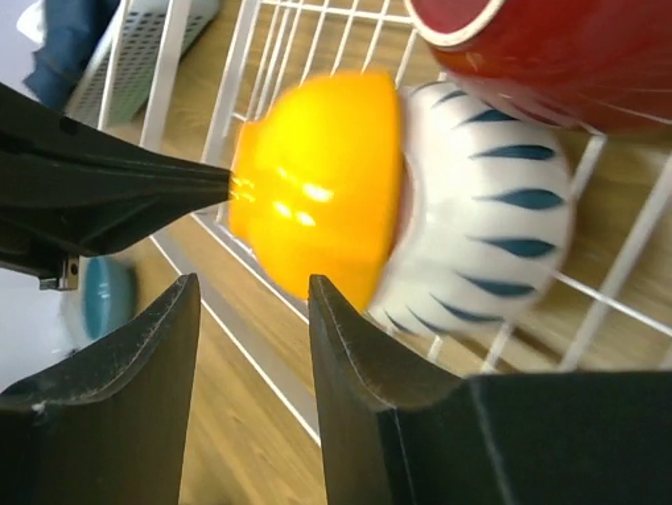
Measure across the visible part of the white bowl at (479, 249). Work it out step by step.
Actual size ≈ 5.6 cm
Edge pixels: (410, 205), (571, 229)
Apparent size = sqrt((571 - 410)^2 + (229 - 205)^2) = 163 px
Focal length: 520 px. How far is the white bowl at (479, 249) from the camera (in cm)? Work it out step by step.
Depth = focal length * actual size / apparent size = 520 * 5.6 / 163 = 17.9 cm
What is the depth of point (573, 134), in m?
0.235
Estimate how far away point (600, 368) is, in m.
0.222
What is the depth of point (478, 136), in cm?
17.9
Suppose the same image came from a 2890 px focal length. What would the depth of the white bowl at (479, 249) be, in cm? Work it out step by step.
Depth = focal length * actual size / apparent size = 2890 * 5.6 / 163 = 99.3 cm
